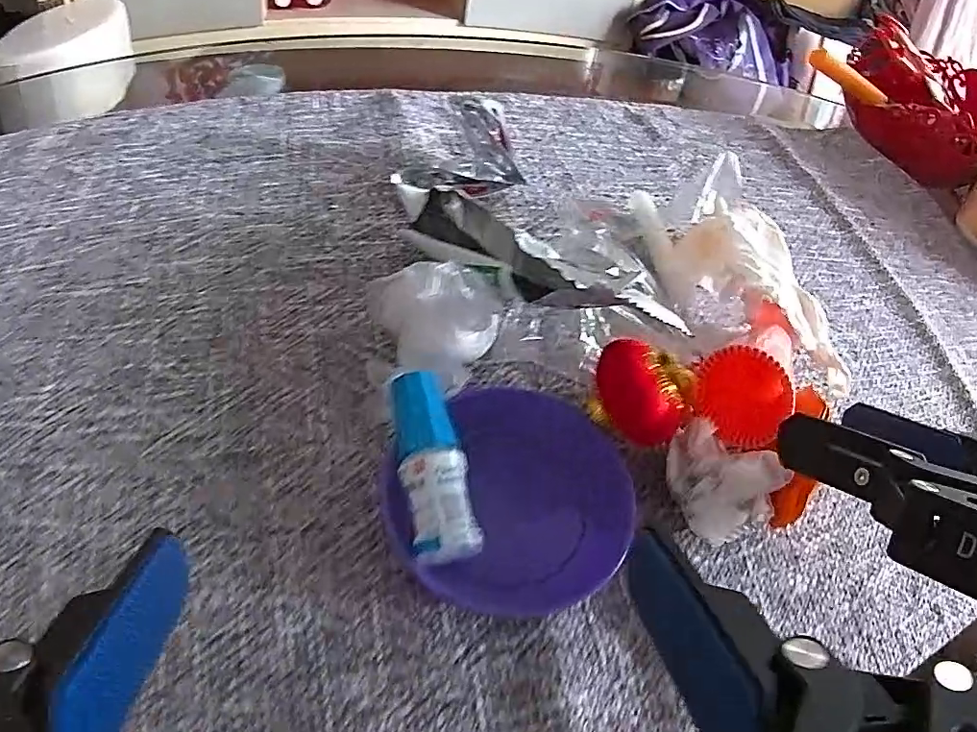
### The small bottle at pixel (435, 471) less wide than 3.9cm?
yes

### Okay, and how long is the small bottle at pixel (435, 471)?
5.7cm

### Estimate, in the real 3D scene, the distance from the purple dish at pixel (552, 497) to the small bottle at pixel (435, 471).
4.5cm

